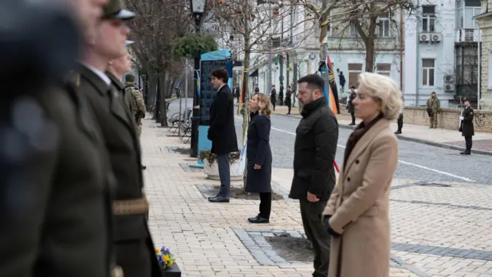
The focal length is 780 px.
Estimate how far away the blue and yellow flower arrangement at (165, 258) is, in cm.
516.8
